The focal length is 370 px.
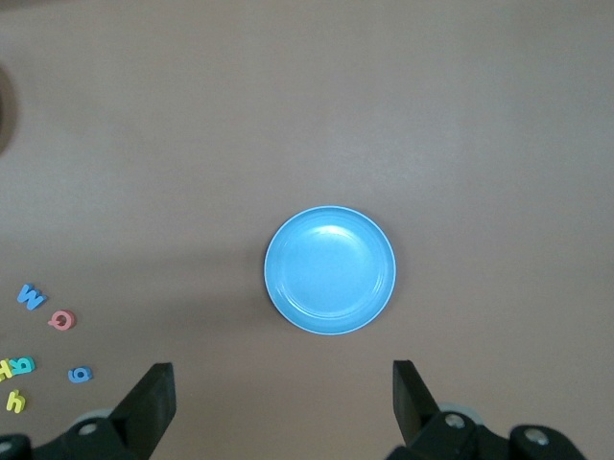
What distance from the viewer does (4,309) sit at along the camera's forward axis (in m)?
0.608

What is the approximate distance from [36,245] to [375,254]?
545 millimetres

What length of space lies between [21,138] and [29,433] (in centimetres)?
49.3

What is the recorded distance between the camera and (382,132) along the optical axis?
0.563 metres

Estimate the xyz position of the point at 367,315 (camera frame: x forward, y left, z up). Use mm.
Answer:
(567, -89, -129)

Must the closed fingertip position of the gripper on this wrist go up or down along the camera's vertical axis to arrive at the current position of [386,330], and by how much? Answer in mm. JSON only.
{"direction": "down", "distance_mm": 96}

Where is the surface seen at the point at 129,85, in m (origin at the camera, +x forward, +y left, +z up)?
(0.572, 0.278, 0.227)

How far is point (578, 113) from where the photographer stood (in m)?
0.549

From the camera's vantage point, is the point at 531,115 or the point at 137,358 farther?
the point at 137,358

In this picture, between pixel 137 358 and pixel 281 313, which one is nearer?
pixel 281 313

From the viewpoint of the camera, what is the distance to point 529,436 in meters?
0.095

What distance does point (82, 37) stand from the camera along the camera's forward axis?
1.868 feet

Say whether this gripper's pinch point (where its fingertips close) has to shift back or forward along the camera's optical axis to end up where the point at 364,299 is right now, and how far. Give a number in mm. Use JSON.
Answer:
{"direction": "forward", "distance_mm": 409}

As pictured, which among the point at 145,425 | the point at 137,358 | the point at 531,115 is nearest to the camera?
the point at 145,425

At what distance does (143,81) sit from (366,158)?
365mm

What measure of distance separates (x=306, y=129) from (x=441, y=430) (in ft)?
1.683

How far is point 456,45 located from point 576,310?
446 millimetres

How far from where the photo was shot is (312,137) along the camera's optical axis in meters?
0.567

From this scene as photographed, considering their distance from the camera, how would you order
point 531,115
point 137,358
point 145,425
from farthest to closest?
point 137,358 → point 531,115 → point 145,425

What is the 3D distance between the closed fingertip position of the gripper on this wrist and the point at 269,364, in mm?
465

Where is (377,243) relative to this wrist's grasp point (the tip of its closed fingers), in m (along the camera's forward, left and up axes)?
(0.399, -0.114, 0.041)

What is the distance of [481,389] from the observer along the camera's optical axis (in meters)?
0.588

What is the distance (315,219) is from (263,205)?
84mm

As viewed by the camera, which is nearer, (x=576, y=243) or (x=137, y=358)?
(x=576, y=243)

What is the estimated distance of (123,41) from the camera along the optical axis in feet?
1.861

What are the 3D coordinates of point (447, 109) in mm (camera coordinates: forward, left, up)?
(556, -208, 184)

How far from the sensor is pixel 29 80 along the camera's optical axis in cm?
57.8
